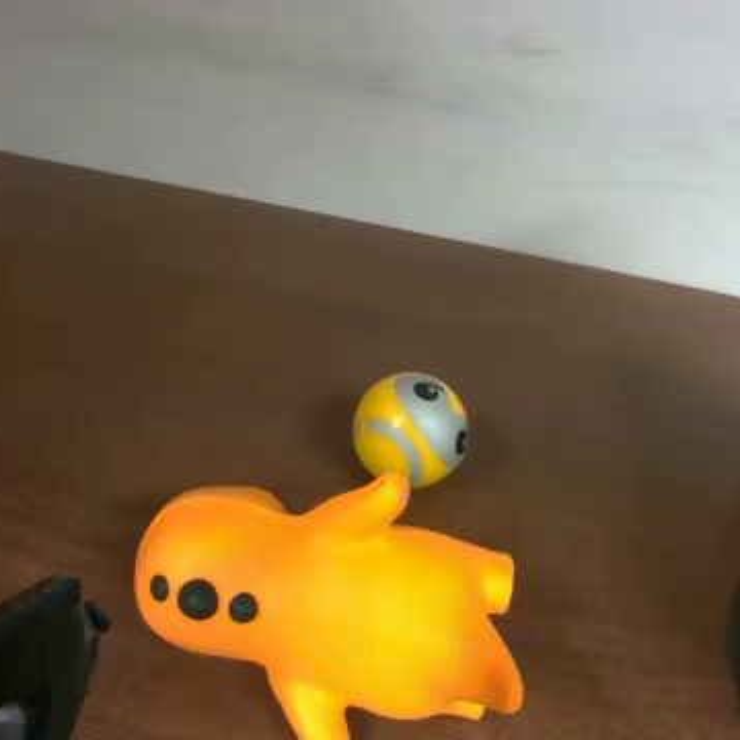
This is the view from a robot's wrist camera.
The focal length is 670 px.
If y counts upward from the bottom of the image, does min(y of the ball, y of the orange toy animal) equal the y of the ball?
1. no 2. yes
-> 1.
Tearing strips off a print of this image starting at its bottom, which of the ball or the orange toy animal is torn away first?
1. the orange toy animal 2. the ball
-> 1.
